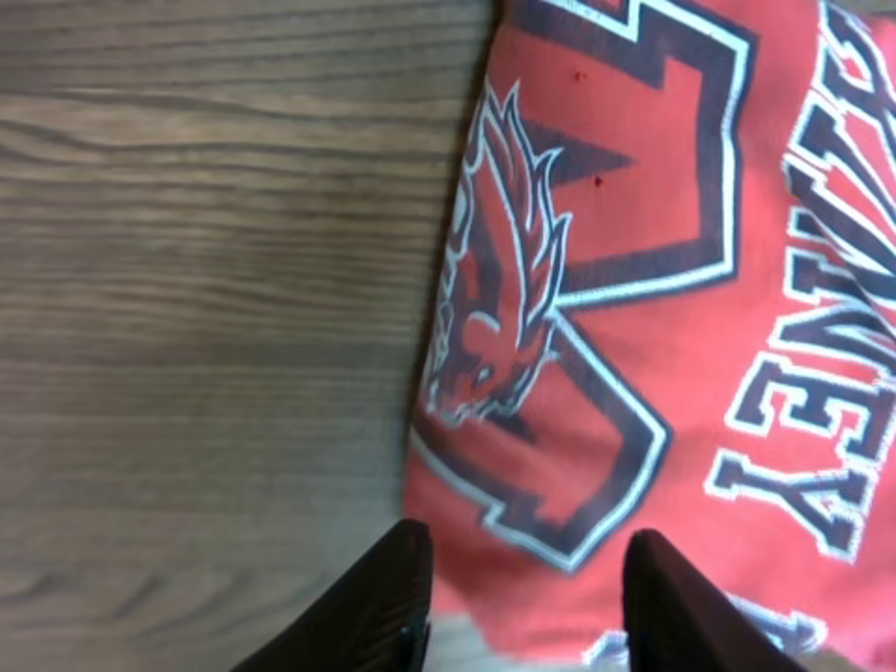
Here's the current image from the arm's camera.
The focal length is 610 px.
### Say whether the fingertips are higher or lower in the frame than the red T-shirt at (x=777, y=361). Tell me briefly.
The fingertips are lower in the frame.

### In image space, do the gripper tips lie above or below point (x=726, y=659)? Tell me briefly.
In the photo, the gripper tips are above point (x=726, y=659).

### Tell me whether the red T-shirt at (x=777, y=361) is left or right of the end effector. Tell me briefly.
The red T-shirt lies to the gripper's right.

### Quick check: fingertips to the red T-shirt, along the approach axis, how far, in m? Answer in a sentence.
Ignoring sideways offset, the red T-shirt is ahead of the fingertips along the gripper's pointing direction by 0.057 m.

